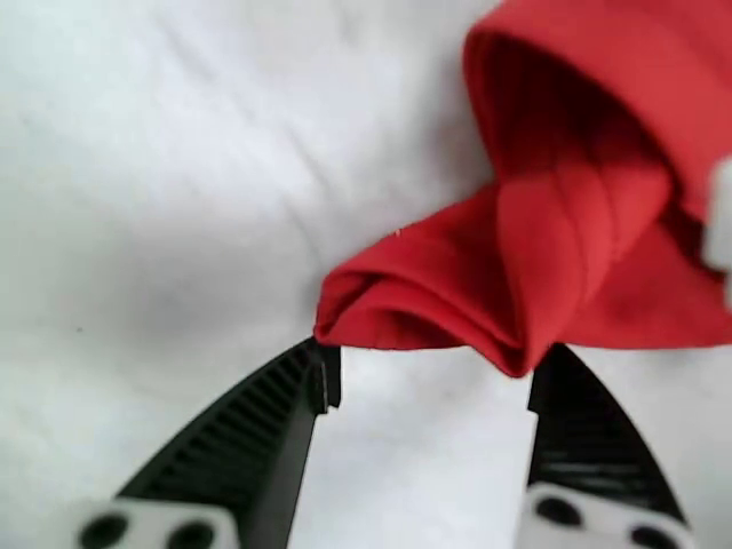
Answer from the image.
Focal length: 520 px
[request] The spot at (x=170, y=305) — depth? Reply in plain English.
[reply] Close to 13.5 cm.
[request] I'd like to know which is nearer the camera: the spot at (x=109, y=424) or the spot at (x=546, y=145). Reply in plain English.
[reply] It looks like the spot at (x=546, y=145) is nearer.
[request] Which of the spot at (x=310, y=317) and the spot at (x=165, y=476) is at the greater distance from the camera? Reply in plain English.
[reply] Probably the spot at (x=310, y=317).
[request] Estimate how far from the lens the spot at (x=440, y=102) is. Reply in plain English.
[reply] The spot at (x=440, y=102) sits about 11.3 cm away.
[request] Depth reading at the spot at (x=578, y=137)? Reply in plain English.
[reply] The camera is 10.4 cm from the spot at (x=578, y=137).
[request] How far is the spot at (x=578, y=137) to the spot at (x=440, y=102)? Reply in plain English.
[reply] They're about 3.0 cm apart.
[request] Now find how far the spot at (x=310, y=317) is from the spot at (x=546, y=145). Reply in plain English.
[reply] Best guess: 7.2 cm.
